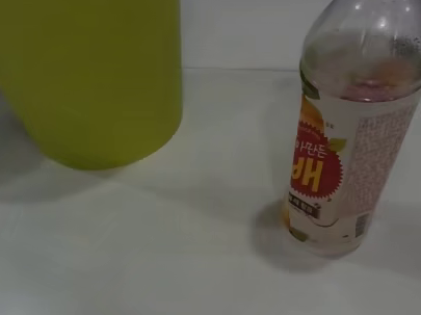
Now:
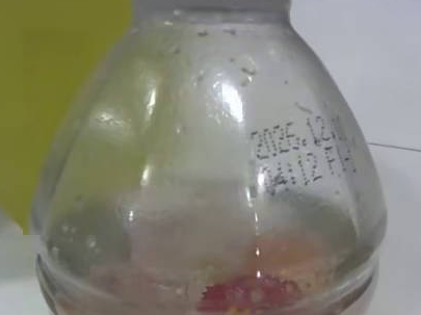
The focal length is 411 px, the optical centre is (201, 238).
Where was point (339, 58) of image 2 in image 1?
[297, 11]
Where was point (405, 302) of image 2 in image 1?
hidden
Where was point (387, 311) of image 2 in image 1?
hidden
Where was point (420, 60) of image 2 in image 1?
hidden
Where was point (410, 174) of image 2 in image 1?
hidden
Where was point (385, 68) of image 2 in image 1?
hidden
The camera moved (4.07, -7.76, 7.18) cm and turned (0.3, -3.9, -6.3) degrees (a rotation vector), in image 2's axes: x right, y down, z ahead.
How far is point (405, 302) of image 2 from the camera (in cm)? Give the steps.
In image 1: hidden, so can't triangulate
Depth by eye ≈ 27.0 cm
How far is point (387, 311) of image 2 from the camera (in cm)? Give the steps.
In image 1: hidden, so can't triangulate
Depth by eye ≈ 26.7 cm
